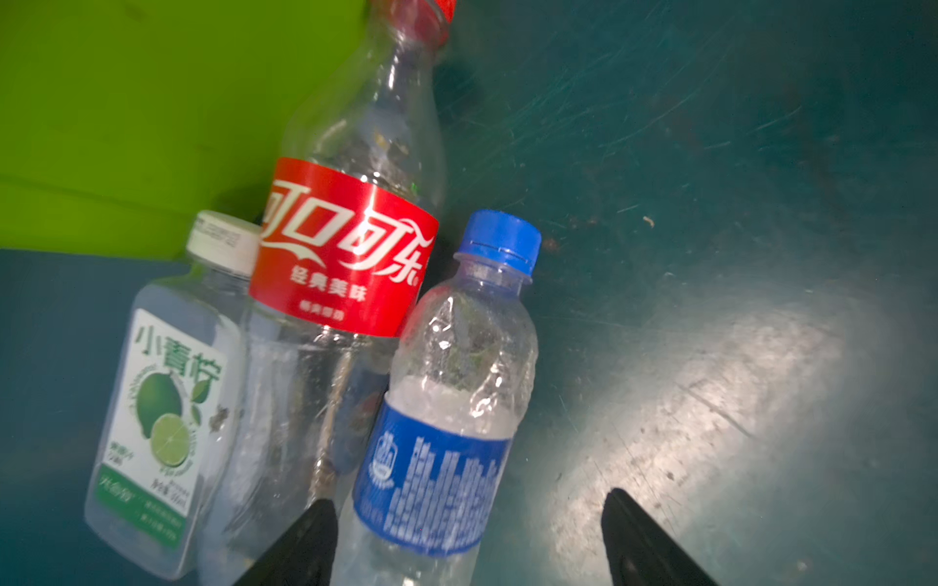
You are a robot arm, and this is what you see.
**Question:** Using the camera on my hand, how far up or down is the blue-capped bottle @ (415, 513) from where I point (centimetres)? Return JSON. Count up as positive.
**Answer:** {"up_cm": -1.4}

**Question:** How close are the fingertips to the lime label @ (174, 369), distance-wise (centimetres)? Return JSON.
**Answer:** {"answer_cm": 13.4}

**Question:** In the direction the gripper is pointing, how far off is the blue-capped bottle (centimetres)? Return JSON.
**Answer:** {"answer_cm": 0.8}

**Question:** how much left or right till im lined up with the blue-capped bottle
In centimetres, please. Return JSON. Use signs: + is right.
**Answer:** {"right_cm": -1.5}

